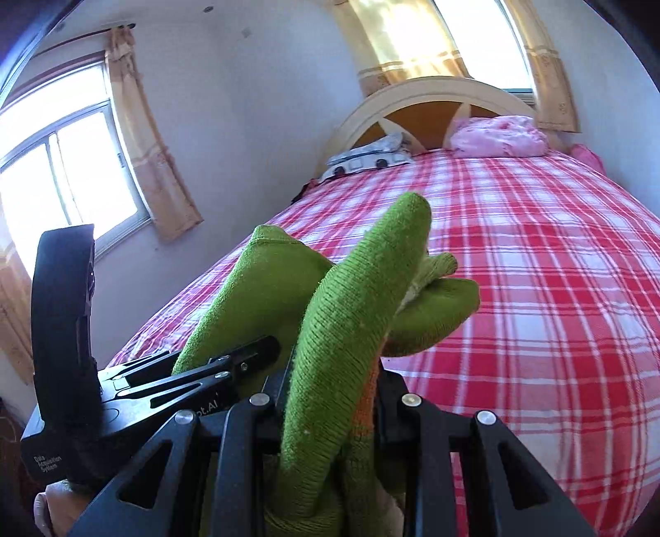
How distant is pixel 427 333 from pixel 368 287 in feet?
0.177

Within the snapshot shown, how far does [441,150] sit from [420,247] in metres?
1.725

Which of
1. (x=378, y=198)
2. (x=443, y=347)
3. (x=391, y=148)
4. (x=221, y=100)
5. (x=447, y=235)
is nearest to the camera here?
(x=443, y=347)

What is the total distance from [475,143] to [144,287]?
2073 mm

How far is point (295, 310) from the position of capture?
0.614ft

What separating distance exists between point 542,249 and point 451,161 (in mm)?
948

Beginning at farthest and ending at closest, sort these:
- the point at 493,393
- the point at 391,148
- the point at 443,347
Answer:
the point at 391,148 > the point at 443,347 > the point at 493,393

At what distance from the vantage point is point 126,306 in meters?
1.144

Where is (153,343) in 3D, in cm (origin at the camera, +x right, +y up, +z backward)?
(-45.2, -14.9, -51.2)

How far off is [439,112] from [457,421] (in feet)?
5.996

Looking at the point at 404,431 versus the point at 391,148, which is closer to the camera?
the point at 404,431

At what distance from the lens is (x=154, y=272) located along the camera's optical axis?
1.312 metres

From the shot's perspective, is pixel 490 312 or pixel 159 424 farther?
pixel 490 312

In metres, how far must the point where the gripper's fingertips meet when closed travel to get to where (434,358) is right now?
0.178

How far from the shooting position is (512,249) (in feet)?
1.199

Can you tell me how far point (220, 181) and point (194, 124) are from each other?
0.535m

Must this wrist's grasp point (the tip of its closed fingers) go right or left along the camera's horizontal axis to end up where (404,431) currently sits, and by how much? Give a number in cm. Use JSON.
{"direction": "right", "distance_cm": 2.1}

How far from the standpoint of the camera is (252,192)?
195.0 cm

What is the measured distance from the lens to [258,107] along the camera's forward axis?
182.0cm

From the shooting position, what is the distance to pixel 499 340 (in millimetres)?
238

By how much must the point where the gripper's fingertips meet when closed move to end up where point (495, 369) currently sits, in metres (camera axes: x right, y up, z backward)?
(0.167, -0.051, -0.082)

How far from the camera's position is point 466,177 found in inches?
31.10

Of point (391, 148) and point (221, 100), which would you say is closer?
point (391, 148)

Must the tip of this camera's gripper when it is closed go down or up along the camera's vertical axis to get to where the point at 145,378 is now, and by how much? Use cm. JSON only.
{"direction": "down", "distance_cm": 2.6}

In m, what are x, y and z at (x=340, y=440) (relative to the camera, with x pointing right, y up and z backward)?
(0.002, -0.045, -0.063)

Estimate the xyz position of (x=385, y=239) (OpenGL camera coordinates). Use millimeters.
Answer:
(17, 14, -77)

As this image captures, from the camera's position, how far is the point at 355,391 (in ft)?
0.216
